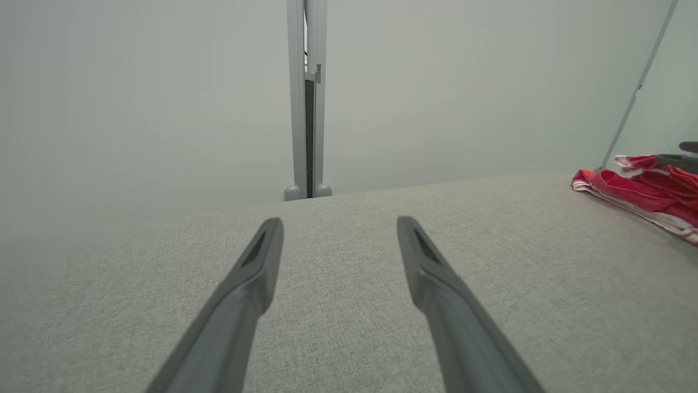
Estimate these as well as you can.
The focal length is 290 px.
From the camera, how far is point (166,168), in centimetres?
58.4 cm
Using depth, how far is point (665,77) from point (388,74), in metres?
0.883 m
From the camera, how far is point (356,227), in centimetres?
30.4 cm
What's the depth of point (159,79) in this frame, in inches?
20.3 in
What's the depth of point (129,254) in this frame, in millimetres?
253 mm
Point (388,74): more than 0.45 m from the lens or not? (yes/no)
Yes
